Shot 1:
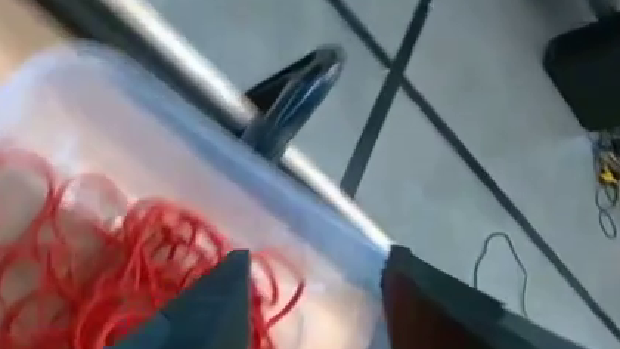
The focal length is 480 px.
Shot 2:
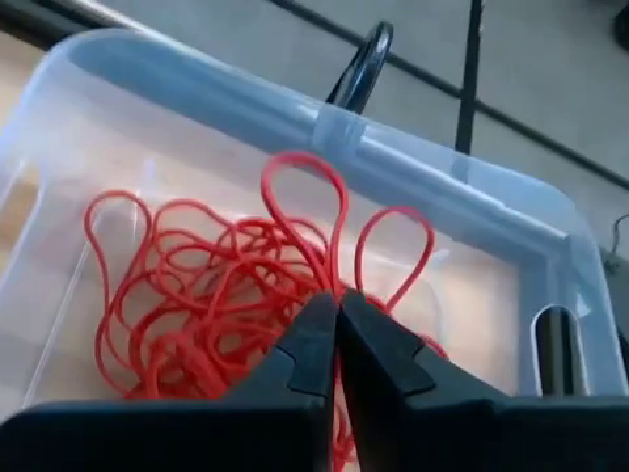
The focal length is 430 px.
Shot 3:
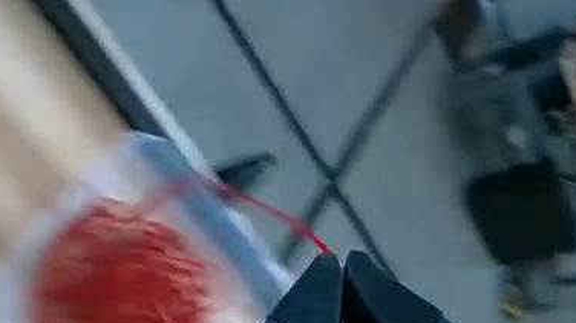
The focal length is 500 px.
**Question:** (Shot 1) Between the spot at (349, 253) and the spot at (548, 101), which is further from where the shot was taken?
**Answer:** the spot at (548, 101)

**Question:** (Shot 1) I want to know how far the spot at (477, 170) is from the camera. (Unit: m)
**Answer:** 2.16 m

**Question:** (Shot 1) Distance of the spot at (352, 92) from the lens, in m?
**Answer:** 1.69 m

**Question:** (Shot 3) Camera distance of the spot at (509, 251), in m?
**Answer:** 3.27 m

